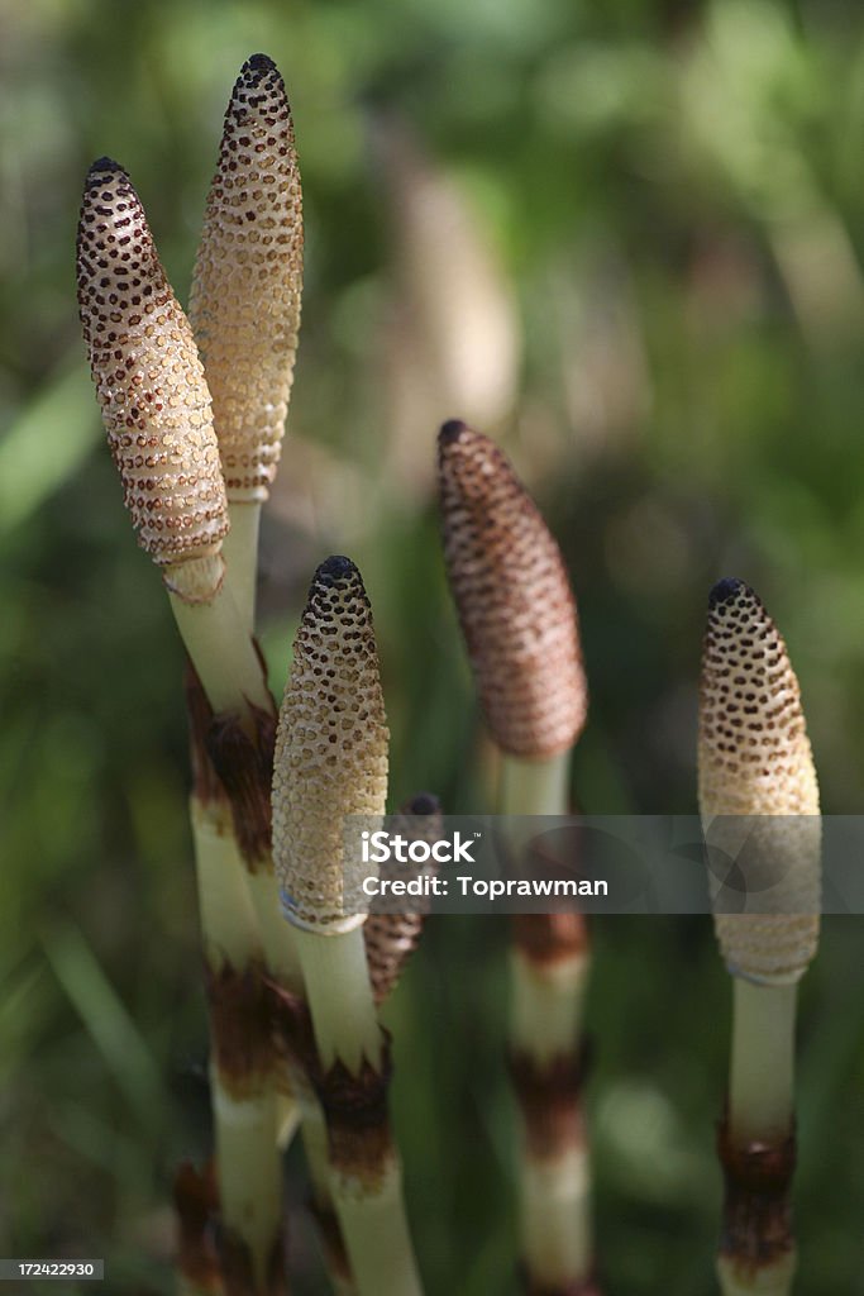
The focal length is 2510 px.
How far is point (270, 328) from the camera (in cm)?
31.5
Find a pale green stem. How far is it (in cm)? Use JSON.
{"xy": [545, 1042], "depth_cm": 39.8}
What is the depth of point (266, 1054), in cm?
35.1
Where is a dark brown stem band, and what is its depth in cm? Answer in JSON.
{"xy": [755, 1199], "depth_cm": 35.5}
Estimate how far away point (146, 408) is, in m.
0.299
